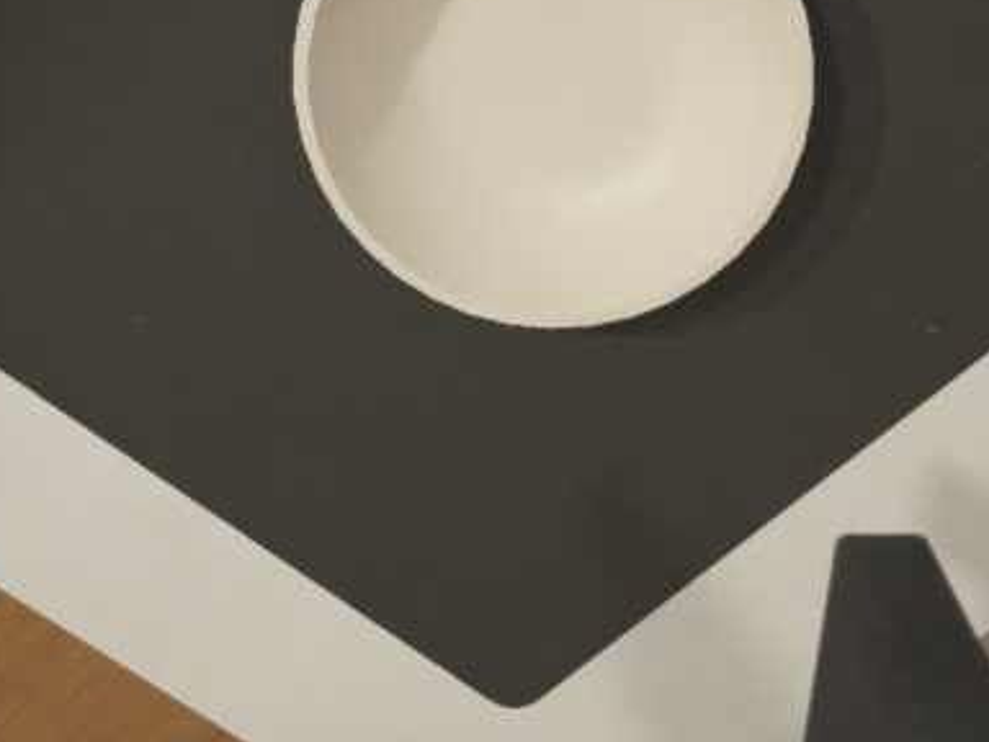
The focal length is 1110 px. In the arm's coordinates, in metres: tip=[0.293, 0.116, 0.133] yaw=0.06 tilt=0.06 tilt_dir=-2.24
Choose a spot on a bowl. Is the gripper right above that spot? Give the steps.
Bowl: at (552, 73)
Where the gripper would land: (493, 47)
Gap right in the image ≈ 0.013 m
Gap up in the image ≈ -0.006 m
Image right, in the arm's axes = (cos(yaw), sin(yaw)) = (cos(0.06), sin(0.06)) = (0.998, 0.060)
Image up, in the arm's axes = (-sin(yaw), cos(yaw)) = (-0.060, 0.998)
Move = gap right × image right + gap up × image up = 0.013 × (0.998, 0.060) + (-0.006) × (-0.060, 0.998) = (0.013, -0.005) m
New position = tip + move = (0.293, 0.116) + (0.013, -0.005) = (0.306, 0.111) m
Distance to move = √(0.013² + (-0.005)²) = 0.014 m
Lined up (within 0.02 m)? 0.014 < 0.02, so yes
